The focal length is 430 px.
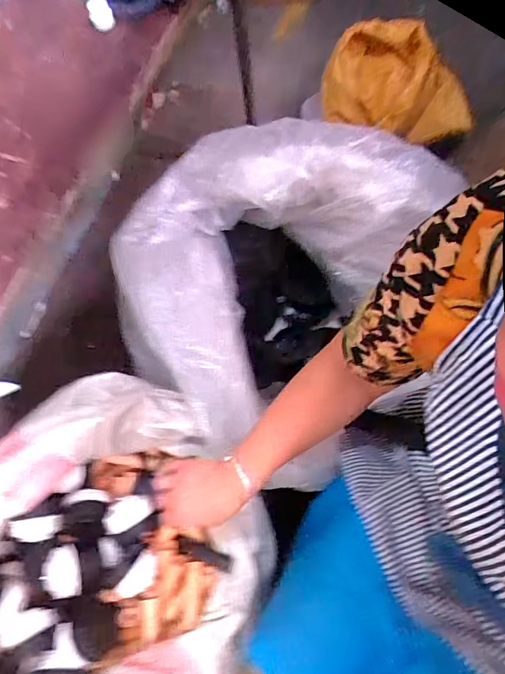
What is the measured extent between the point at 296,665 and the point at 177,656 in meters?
0.161

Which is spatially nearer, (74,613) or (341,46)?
(74,613)

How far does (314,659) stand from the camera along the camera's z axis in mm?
483

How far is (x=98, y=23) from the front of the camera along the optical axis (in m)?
0.881

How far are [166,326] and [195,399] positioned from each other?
0.125 m

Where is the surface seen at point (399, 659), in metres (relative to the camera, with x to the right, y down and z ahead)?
(0.155, 0.339, 0.450)

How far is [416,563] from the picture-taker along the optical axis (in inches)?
18.79

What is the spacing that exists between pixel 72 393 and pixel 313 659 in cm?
48.4

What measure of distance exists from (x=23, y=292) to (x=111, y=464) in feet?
1.015

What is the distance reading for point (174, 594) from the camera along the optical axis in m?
0.624

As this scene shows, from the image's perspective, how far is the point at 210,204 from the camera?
0.881 meters

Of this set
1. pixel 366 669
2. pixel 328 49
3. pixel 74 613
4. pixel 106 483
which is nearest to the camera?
pixel 366 669

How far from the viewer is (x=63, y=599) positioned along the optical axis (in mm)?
617

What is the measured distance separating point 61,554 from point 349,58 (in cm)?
148.4

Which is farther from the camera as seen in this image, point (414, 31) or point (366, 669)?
point (414, 31)

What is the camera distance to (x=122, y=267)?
788mm

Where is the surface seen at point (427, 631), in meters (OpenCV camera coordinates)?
(0.185, 0.311, 0.453)

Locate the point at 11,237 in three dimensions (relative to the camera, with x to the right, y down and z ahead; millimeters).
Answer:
(-383, -158, 682)

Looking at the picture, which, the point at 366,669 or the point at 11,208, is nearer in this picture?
the point at 366,669

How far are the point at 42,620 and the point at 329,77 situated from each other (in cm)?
151.9

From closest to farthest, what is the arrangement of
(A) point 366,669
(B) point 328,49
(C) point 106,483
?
(A) point 366,669 < (C) point 106,483 < (B) point 328,49

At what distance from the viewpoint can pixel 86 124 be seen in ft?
2.906

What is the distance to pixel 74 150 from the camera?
3.099 feet
